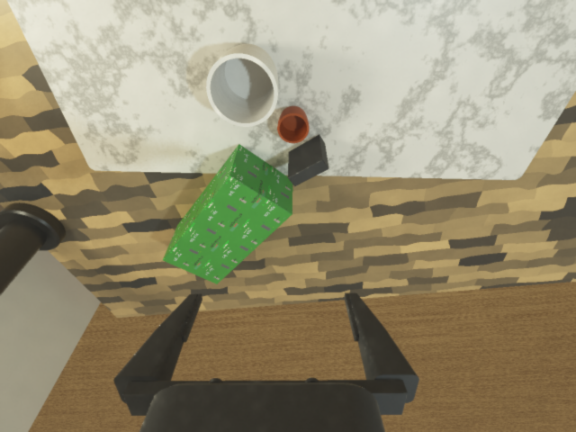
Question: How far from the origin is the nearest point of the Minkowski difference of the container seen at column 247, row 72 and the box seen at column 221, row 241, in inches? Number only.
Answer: 2

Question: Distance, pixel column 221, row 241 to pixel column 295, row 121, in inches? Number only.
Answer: 7

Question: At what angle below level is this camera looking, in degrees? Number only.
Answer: 49

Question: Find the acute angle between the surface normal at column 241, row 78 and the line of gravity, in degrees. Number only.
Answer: 0

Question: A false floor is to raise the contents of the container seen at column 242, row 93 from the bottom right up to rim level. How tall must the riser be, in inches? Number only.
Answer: 2

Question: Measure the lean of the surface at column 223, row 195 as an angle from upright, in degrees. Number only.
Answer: 90

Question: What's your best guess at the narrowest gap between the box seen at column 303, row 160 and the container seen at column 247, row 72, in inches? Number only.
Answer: 3

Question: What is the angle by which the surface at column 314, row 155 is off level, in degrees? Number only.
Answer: 90

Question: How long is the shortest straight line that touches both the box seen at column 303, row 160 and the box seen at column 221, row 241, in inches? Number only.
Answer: 1

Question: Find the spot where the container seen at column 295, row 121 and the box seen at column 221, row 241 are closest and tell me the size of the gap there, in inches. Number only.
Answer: 2

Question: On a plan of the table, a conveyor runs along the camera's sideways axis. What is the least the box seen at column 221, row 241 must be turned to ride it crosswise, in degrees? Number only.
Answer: 37

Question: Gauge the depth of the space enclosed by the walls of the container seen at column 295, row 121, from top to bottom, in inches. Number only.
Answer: 1

